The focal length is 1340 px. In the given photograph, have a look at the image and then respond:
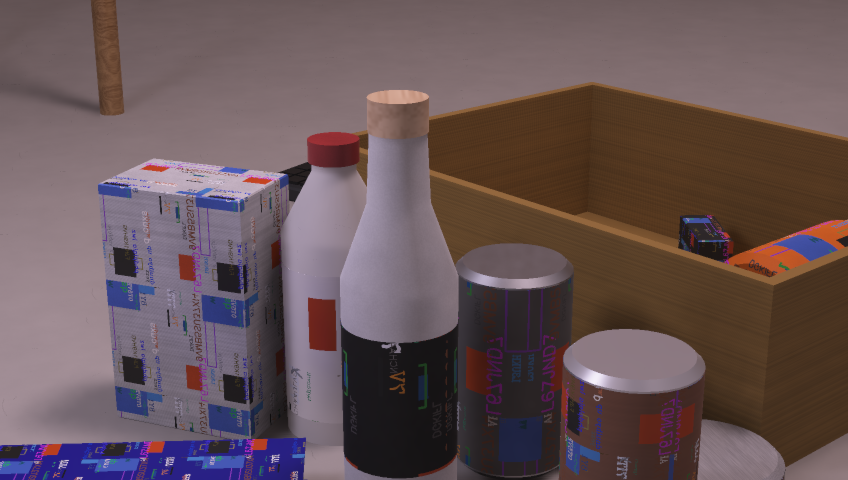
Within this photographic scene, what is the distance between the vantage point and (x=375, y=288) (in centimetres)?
64.9

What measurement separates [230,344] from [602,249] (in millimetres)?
228

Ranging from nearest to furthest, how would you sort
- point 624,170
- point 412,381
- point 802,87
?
point 412,381
point 624,170
point 802,87

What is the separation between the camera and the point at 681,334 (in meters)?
0.770

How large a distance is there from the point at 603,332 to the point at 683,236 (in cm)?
43.5

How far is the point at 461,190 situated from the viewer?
0.889 m

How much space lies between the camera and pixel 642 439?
0.603m

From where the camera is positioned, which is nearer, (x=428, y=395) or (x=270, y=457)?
(x=428, y=395)

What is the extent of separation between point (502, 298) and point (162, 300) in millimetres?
210

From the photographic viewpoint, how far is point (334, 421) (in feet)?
2.595

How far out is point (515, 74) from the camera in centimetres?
177.6

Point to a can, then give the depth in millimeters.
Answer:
[512,358], 728 millimeters

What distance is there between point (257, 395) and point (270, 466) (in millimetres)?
88

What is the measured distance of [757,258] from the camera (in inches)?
33.76

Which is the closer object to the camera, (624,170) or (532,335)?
(532,335)

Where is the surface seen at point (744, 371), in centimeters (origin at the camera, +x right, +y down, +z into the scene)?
(17.8, 7.3, 74.1)

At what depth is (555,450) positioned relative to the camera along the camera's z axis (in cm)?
75.8

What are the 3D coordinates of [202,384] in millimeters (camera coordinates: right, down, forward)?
(-132, 86, 798)
